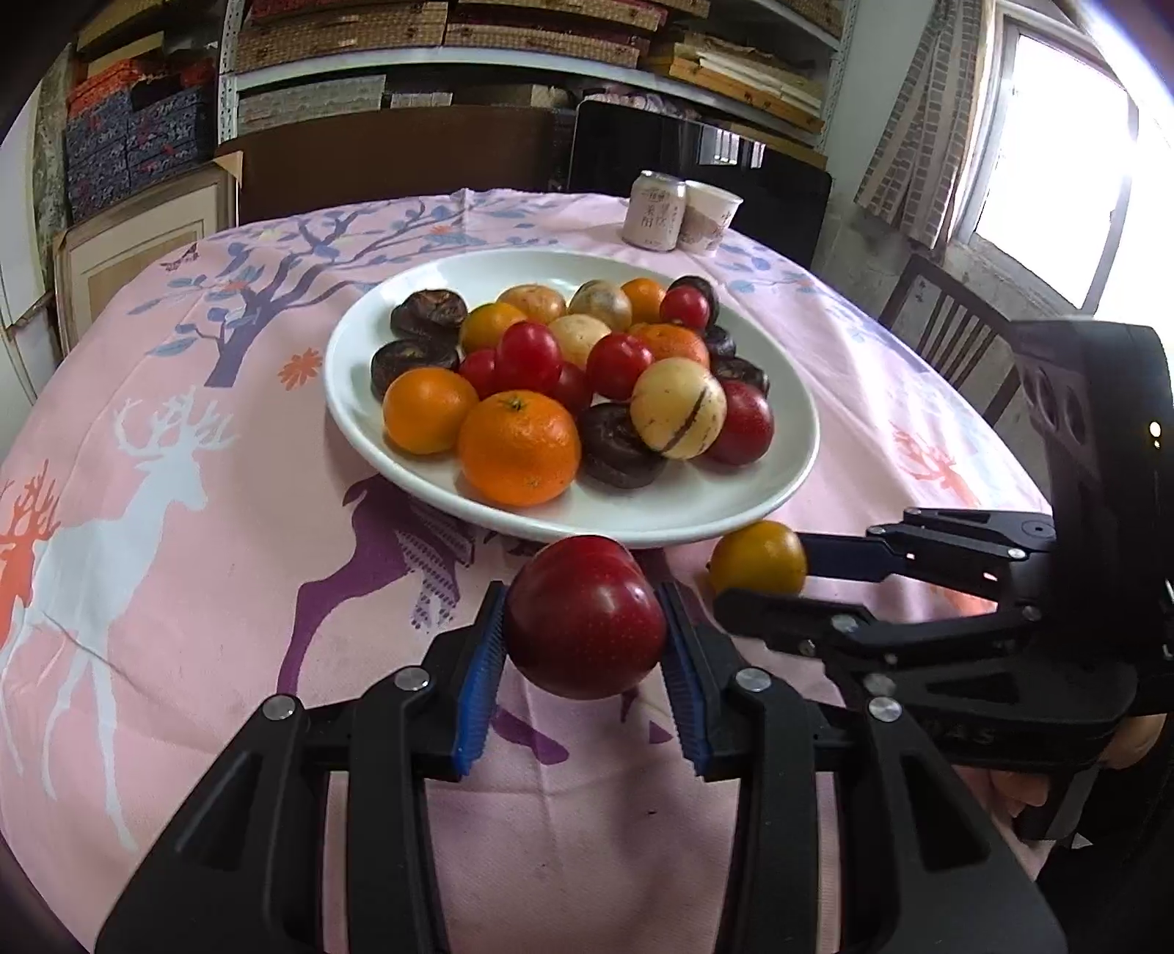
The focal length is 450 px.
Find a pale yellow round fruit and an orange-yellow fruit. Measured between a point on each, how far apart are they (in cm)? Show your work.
Pale yellow round fruit: pixel (679, 402), depth ~ 16.0 cm
Orange-yellow fruit: pixel (425, 402), depth ~ 16.3 cm
Gap across the image ~ 9.4 cm
Depth gap = 16.3 - 16.0 = 0.3 cm
Total distance = sqrt(gap across the image**2 + depth gap**2) = sqrt(9.4**2 + 0.3**2) = 9.4 cm
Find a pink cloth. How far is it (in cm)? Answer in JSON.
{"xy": [202, 551], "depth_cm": 13.5}
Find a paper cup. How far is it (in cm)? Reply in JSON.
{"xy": [711, 207], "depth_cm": 43.6}
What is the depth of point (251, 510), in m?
0.155
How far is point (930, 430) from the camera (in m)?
0.302
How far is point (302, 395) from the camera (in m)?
0.207
